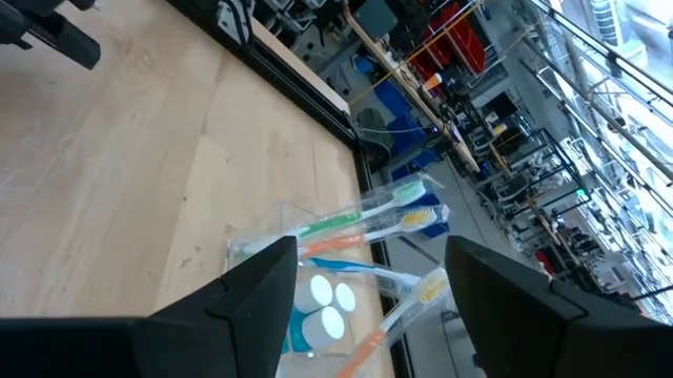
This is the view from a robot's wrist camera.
Question: Which lies at the greater depth: the spot at pixel <287, 271> or the spot at pixel <379, 226>? Reply in plain English.
Answer: Of the spot at pixel <287, 271> and the spot at pixel <379, 226>, the more remote from the camera is the spot at pixel <379, 226>.

Question: Estimate how far the spot at pixel <349, 23> lies from the spot at pixel <280, 198> in the physical scene. Reply in plain English.
Answer: The spot at pixel <280, 198> and the spot at pixel <349, 23> sit about 180.1 cm from each other.

Question: How far apart are the spot at pixel <328, 147> and the spot at pixel <240, 306> in real space, point to point? Reply in plain English.
Answer: distance from the spot at pixel <328, 147> to the spot at pixel <240, 306> is roughly 55.7 cm

Question: Measure how much further back the spot at pixel <328, 147> is relative to the spot at pixel <240, 306>. Reply in plain English.
Answer: Along the viewing axis, the spot at pixel <328, 147> lies beyond the spot at pixel <240, 306> by 54.9 cm.

Question: Along the viewing direction, how far away is the spot at pixel <280, 198>? Reply in plain English.
Answer: The camera sees the spot at pixel <280, 198> at a depth of 42.4 cm.

Question: What's the depth of the spot at pixel <129, 238> in this frame? Reply in plain English.
Answer: The camera sees the spot at pixel <129, 238> at a depth of 25.5 cm.

Question: Find the depth of the spot at pixel <349, 23>. Reply in plain English.
Answer: The spot at pixel <349, 23> has a depth from the camera of 193.7 cm.

Question: how far is it the spot at pixel <379, 226> to the spot at pixel <287, 271>
Reply in plain English.
Answer: The spot at pixel <379, 226> and the spot at pixel <287, 271> are 21.6 cm apart.

